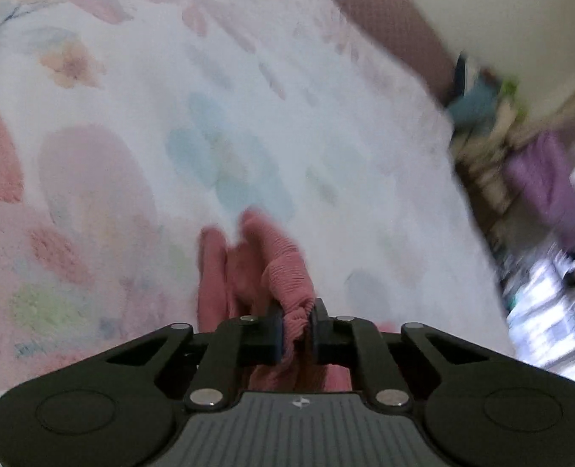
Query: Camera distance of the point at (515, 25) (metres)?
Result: around 1.301 m
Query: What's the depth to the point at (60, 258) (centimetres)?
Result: around 14.0 cm
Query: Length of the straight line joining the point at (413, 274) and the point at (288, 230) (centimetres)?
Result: around 28.3 cm
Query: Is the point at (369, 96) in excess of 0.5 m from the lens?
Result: yes
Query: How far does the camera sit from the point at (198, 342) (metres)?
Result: around 0.088 m
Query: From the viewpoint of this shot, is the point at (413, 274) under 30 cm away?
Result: no
